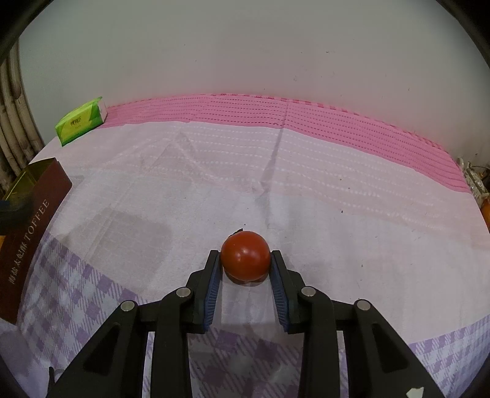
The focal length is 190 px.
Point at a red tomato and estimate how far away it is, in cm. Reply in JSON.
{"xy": [245, 253], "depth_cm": 10.2}
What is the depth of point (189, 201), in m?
0.16
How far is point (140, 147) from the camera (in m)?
0.23
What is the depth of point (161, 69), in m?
0.33
